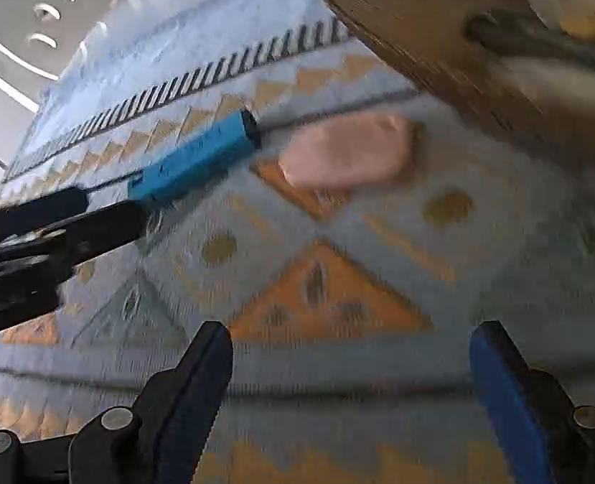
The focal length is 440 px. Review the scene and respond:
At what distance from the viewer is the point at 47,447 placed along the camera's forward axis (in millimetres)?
73

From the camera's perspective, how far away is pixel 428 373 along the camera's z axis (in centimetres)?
12.8

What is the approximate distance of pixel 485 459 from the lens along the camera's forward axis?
4.22 inches

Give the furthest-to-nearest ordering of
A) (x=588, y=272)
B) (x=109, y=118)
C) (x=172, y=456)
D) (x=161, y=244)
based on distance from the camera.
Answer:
1. (x=109, y=118)
2. (x=161, y=244)
3. (x=588, y=272)
4. (x=172, y=456)

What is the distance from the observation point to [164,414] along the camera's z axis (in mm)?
80

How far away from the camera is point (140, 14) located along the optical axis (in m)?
0.438

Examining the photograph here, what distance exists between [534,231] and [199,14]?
13.24 inches

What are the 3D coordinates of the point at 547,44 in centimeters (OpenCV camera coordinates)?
(9.7, -7.7, 14.1)

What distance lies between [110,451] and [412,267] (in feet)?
0.367

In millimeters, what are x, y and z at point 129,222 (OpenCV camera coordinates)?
(-77, -8, 191)

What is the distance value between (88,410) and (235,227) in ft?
0.379

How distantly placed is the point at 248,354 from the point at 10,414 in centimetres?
18.1

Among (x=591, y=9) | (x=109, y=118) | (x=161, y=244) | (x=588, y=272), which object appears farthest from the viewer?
(x=109, y=118)

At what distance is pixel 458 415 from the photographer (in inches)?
4.62

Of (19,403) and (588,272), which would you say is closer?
(588,272)

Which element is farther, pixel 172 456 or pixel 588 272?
pixel 588 272

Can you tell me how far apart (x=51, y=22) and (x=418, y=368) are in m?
0.772

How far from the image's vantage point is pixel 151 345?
0.611 feet

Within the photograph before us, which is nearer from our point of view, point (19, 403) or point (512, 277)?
point (512, 277)

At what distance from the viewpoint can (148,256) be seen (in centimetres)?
21.5

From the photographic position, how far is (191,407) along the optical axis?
8.9 cm

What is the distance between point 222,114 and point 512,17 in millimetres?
163

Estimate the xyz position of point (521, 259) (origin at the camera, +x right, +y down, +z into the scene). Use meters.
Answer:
(0.072, 0.006, 0.130)
